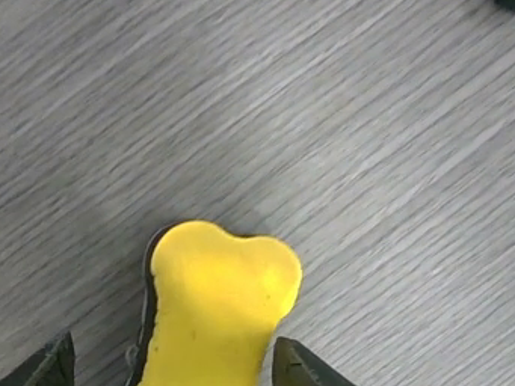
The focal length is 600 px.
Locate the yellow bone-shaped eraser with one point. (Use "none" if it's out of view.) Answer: (207, 361)
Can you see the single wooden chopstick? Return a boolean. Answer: False
